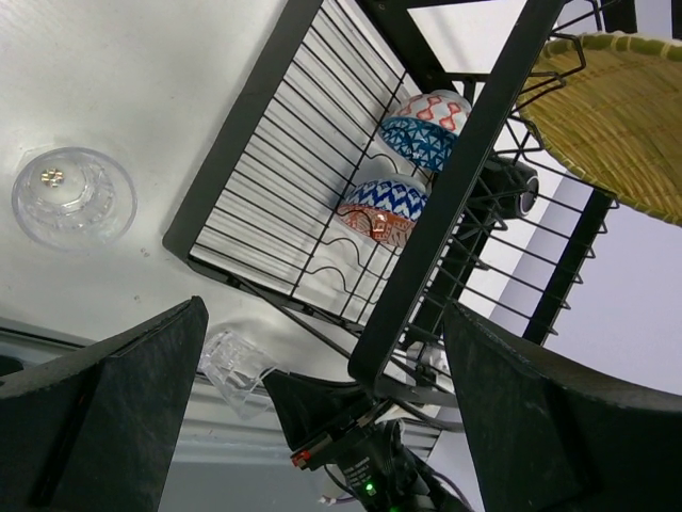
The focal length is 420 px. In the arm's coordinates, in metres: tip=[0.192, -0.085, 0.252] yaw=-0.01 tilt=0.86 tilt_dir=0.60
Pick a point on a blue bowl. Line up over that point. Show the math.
Blue bowl: pixel (427, 128)
Spot straight below the gripper: (109, 180)
Gap right in the picture ≈ 0.275 m
Gap up in the picture ≈ 0.023 m
Picture right, in the arm's axes = (cos(yaw), sin(yaw)) = (cos(-0.01), sin(-0.01)) = (1.000, -0.010)
Picture up, in the arm's axes = (-sin(yaw), cos(yaw)) = (0.010, 1.000)
Move = gap right * picture right + gap up * picture up = 0.275 * (1.000, -0.010) + 0.023 * (0.010, 1.000) = (0.275, 0.020) m
Goal = tip + move = (0.192, -0.085) + (0.275, 0.020) = (0.467, -0.065) m
Length of the move = sqrt(0.275^2 + 0.020^2) = 0.276 m
Lined up to begin with (within 0.02 m)? 0.276 >= 0.02, so no
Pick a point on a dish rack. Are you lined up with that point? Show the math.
Dish rack: pixel (480, 139)
Spot straight below the gripper: (109, 180)
Gap right in the picture ≈ 0.101 m
Gap up in the picture ≈ 0.048 m
Picture right, in the arm's axes = (cos(yaw), sin(yaw)) = (cos(-0.01), sin(-0.01)) = (1.000, -0.010)
Picture up, in the arm's axes = (-sin(yaw), cos(yaw)) = (0.010, 1.000)
Move = gap right * picture right + gap up * picture up = 0.101 * (1.000, -0.010) + 0.048 * (0.010, 1.000) = (0.101, 0.047) m
Goal = tip + move = (0.192, -0.085) + (0.101, 0.047) = (0.293, -0.038) m
Length of the move = sqrt(0.101^2 + 0.047^2) = 0.111 m
Lined up (within 0.02 m)? 0.111 >= 0.02, so no
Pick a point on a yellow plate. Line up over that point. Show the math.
Yellow plate: pixel (609, 116)
Spot straight below the gripper: (109, 180)
Gap right in the picture ≈ 0.229 m
Gap up in the picture ≈ 0.052 m
Picture right, in the arm's axes = (cos(yaw), sin(yaw)) = (cos(-0.01), sin(-0.01)) = (1.000, -0.010)
Picture up, in the arm's axes = (-sin(yaw), cos(yaw)) = (0.010, 1.000)
Move = gap right * picture right + gap up * picture up = 0.229 * (1.000, -0.010) + 0.052 * (0.010, 1.000) = (0.230, 0.050) m
Goal = tip + move = (0.192, -0.085) + (0.230, 0.050) = (0.422, -0.035) m
Length of the move = sqrt(0.230^2 + 0.050^2) = 0.235 m
Lined up to begin with (within 0.02 m)? 0.235 >= 0.02, so no
